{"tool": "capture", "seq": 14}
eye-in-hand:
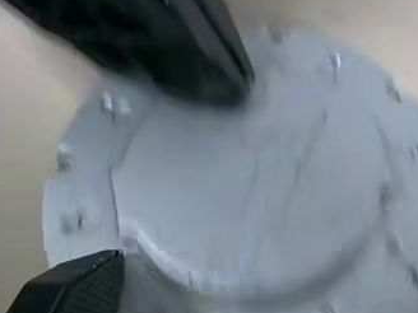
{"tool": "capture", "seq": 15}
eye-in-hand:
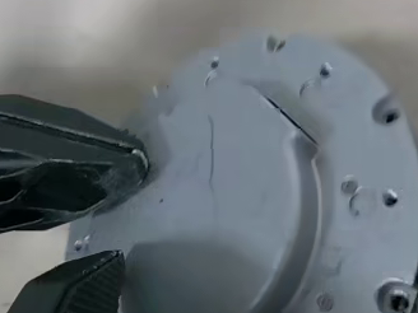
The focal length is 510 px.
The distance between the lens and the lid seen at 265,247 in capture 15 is nine centimetres.
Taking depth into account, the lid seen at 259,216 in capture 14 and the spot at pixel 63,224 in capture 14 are four centimetres apart.
